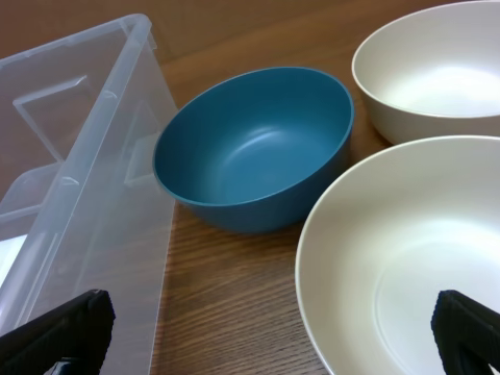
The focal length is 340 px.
- how much further forward from the gripper tips to the cream bowl at pixel x=458, y=272
a) 99 millimetres
b) 159 millimetres
- a
- does the blue bowl at pixel x=255, y=147 fall within 200 millimetres of gripper tips
a) No
b) Yes
- a
